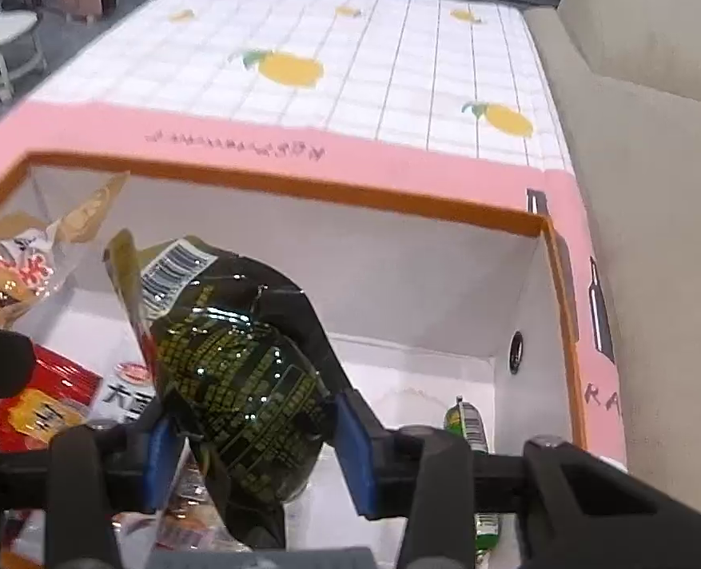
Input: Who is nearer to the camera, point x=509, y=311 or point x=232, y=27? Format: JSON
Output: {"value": "point x=509, y=311"}
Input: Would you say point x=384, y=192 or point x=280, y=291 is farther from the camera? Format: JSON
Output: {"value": "point x=384, y=192"}
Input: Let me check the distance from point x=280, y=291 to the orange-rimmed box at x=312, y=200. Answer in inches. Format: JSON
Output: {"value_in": 6.2}
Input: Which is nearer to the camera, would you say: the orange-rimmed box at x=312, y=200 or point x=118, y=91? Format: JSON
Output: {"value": "orange-rimmed box at x=312, y=200"}
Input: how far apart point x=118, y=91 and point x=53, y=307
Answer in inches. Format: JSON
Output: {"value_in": 12.7}
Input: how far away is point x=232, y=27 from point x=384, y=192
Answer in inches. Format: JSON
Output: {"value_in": 21.4}
